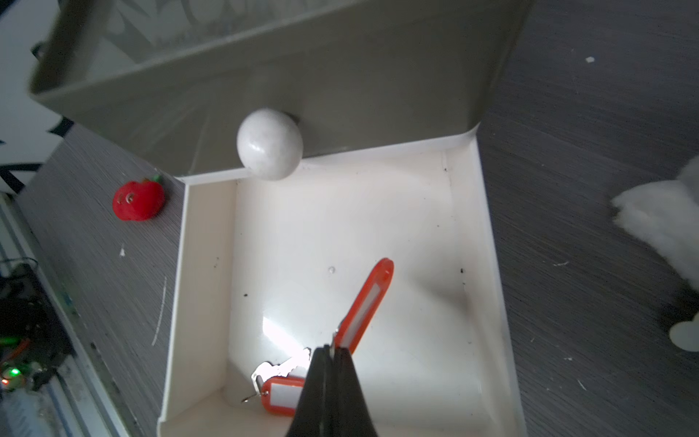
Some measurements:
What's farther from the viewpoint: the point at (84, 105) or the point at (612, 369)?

The point at (612, 369)

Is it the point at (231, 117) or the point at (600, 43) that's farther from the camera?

The point at (600, 43)

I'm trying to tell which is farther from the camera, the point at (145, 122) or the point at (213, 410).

The point at (213, 410)

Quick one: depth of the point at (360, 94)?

Roughly 97mm

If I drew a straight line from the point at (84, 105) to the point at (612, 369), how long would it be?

Roughly 363mm

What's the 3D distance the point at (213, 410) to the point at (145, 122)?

Roughly 178mm

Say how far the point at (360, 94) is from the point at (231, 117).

Roughly 57mm

